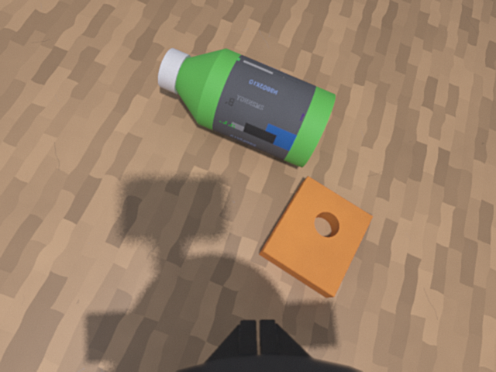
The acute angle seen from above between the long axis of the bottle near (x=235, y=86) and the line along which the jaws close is 23°.
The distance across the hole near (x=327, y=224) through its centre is 1.9 cm.
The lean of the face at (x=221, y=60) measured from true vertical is 85°.
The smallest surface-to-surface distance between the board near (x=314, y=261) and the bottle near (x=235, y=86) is 0.7 cm.
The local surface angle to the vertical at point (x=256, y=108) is 53°.
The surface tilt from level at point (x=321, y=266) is 0°.
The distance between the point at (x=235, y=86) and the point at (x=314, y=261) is 13.0 cm.
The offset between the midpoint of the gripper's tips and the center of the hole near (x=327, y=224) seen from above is 9.3 cm.
